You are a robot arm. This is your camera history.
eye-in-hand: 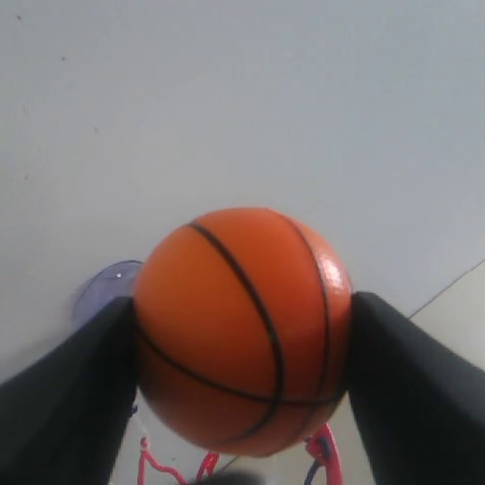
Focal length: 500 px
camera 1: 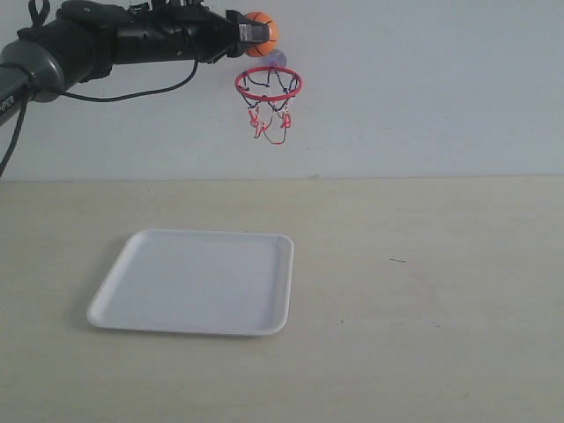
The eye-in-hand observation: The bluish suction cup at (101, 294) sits 0.11 meters from the gripper's fingertips.
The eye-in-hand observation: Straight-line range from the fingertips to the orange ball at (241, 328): 0.02 meters.
